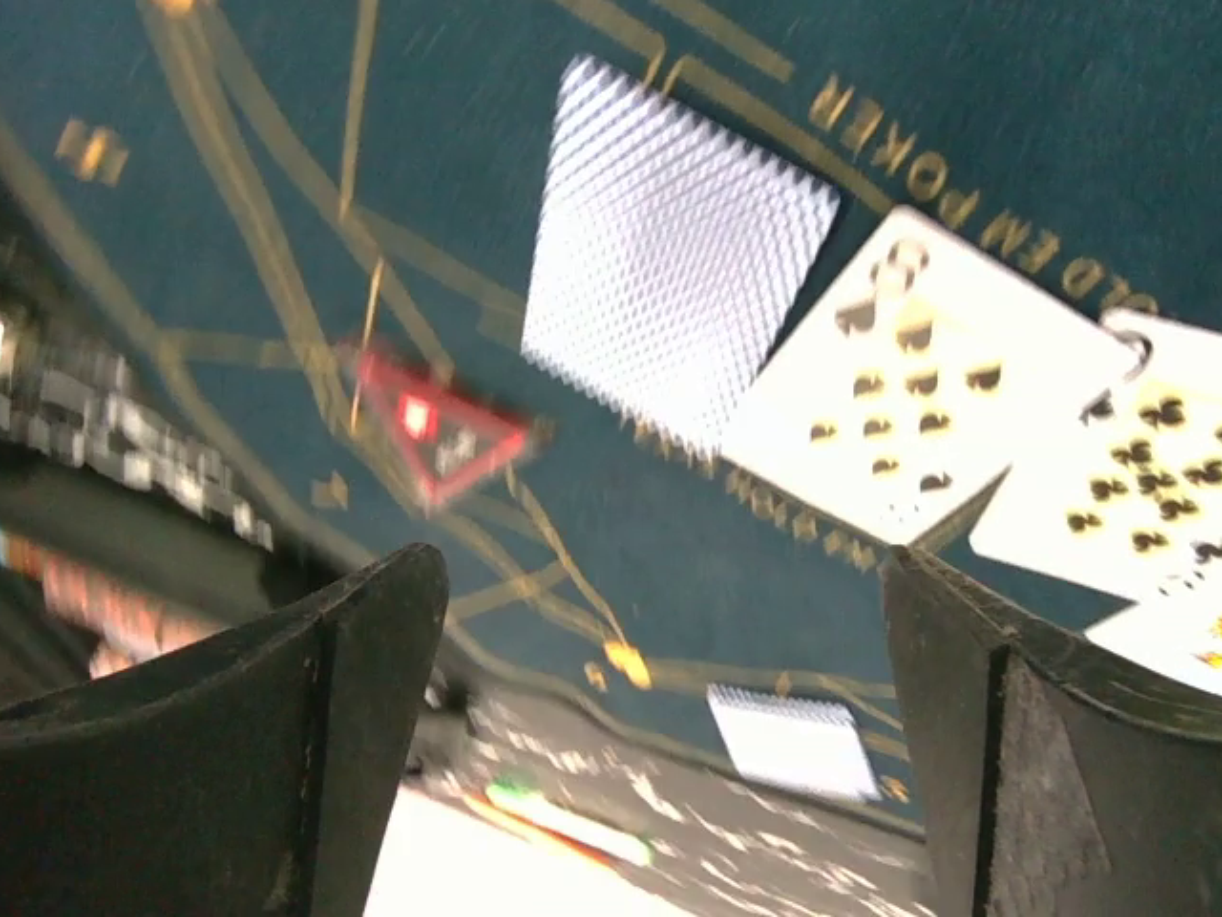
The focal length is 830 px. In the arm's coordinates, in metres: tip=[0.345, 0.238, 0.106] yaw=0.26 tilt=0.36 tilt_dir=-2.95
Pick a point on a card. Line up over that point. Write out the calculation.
Card: at (934, 362)
Going straight down, the gripper lands at: (776, 320)
Gap right in the picture ≈ 0.038 m
Gap up in the picture ≈ -0.002 m
Picture right, in the arm's axes = (cos(yaw), sin(yaw)) = (cos(0.26), sin(0.26)) = (0.966, 0.257)
Picture up, in the arm's axes = (-sin(yaw), cos(yaw)) = (-0.257, 0.966)
Move = gap right × picture right + gap up × picture up = 0.038 × (0.966, 0.257) + (-0.002) × (-0.257, 0.966) = (0.037, 0.008) m
Goal = tip + move = (0.345, 0.238) + (0.037, 0.008) = (0.382, 0.246) m
Length of the move = √(0.037² + 0.008²) = 0.038 m
Lined up already (within 0.02 m)? 0.038 ≥ 0.02, so no
